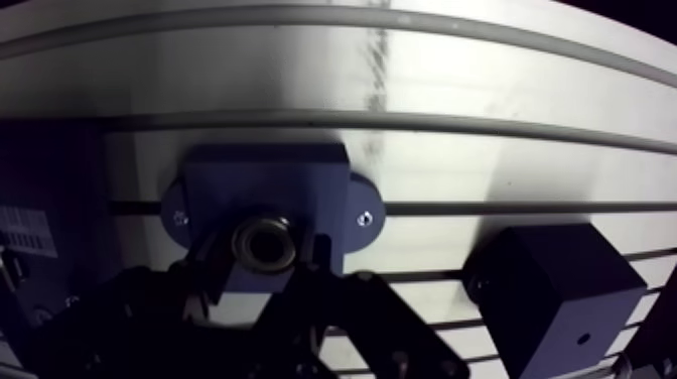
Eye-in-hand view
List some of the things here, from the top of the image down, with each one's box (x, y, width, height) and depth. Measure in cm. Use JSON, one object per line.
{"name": "dark blue block", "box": [0, 121, 122, 205], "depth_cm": 18.8}
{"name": "dark blue block", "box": [182, 144, 169, 147], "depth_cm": 17.3}
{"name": "dark blue block", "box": [464, 224, 182, 155], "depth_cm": 17.2}

